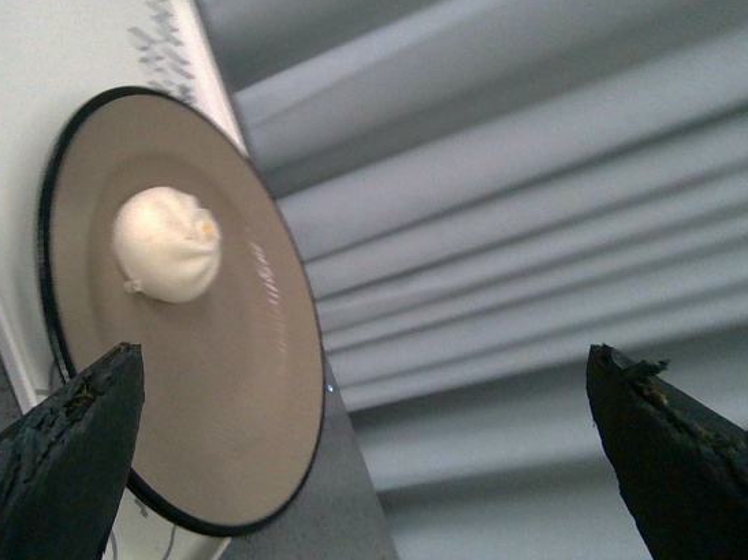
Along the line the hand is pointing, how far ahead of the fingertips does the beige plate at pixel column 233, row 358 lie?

About 16.5 cm

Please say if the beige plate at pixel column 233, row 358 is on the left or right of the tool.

Left

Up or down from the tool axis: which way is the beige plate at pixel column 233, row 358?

Down

